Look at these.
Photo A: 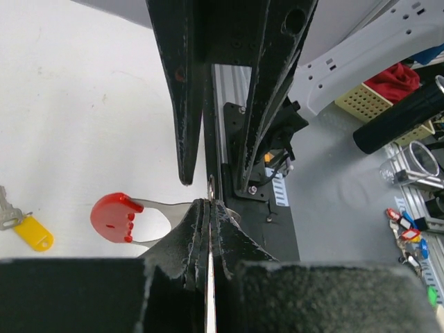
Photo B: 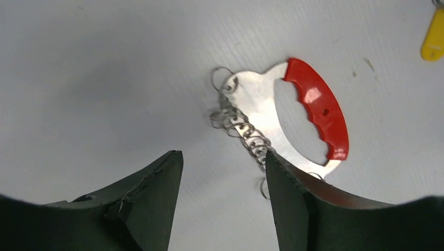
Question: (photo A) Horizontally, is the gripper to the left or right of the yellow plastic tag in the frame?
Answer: right

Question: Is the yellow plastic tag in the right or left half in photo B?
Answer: right

